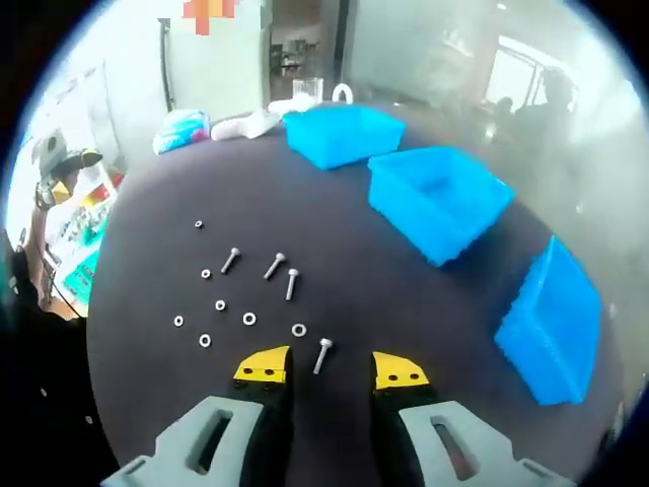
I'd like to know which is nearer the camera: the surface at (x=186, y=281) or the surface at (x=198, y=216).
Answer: Measured from the camera, the closer of the surface at (x=186, y=281) and the surface at (x=198, y=216) is the surface at (x=186, y=281).
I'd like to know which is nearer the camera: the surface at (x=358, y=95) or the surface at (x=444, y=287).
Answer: Measured from the camera, the closer of the surface at (x=358, y=95) and the surface at (x=444, y=287) is the surface at (x=444, y=287).
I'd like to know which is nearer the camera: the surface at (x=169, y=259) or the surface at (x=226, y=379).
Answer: Measured from the camera, the closer of the surface at (x=169, y=259) and the surface at (x=226, y=379) is the surface at (x=226, y=379).
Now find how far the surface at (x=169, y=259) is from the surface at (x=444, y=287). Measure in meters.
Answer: The distance from the surface at (x=444, y=287) to the surface at (x=169, y=259) is 0.261 meters.
